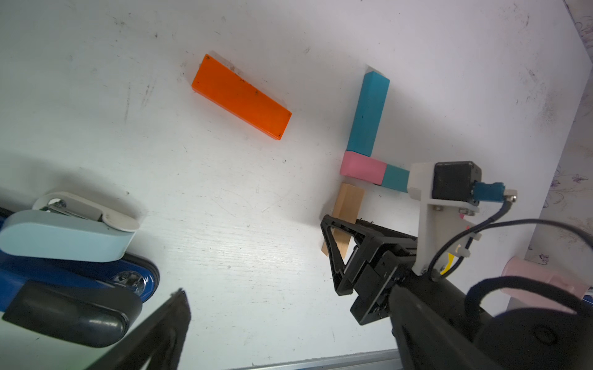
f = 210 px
Prompt: What's the horizontal offset of the orange block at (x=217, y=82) from the tool tip in this view? Report lengths in m.
Response: 0.07 meters to the left

Prompt: The orange block: how far in front of the fingers, along the direction the hand points? Report lengths in m.
Response: 0.14 meters

Prompt: In the wrist camera image, does the gripper need to move up or down to point straight at the orange block?
Response: up

